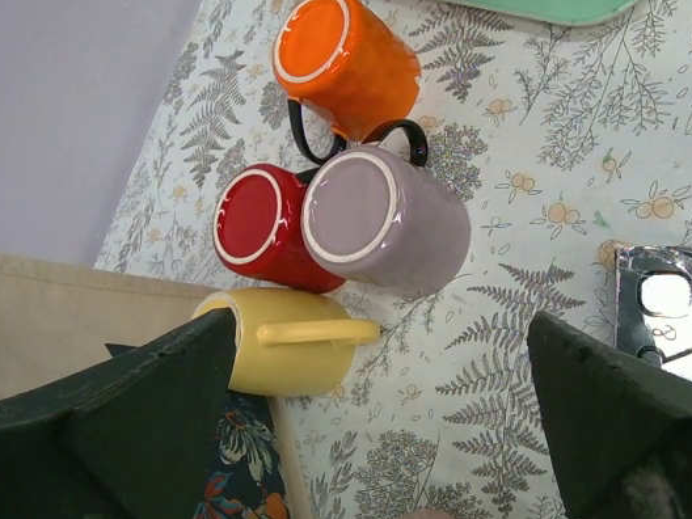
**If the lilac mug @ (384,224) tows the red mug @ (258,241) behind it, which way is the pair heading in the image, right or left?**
right

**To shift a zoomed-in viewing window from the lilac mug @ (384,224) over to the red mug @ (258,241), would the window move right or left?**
left

